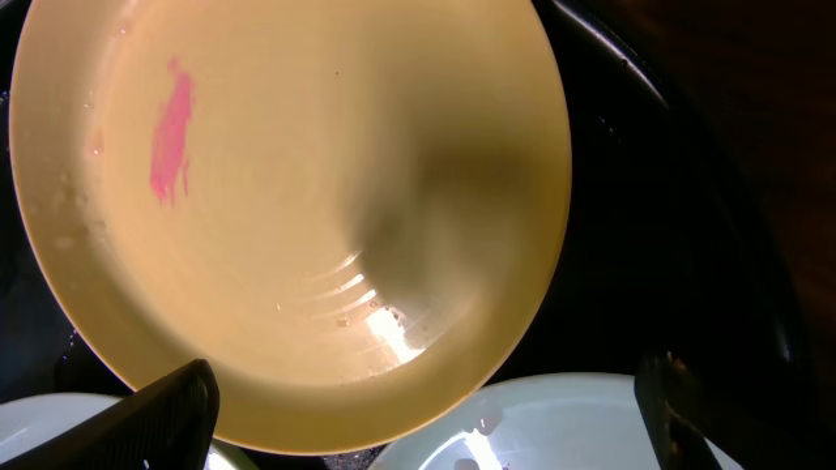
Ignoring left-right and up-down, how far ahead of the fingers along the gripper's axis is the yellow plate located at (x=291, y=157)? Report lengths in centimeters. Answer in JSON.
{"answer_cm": 7.3}

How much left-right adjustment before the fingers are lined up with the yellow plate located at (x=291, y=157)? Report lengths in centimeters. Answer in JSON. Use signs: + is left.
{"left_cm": 4.3}

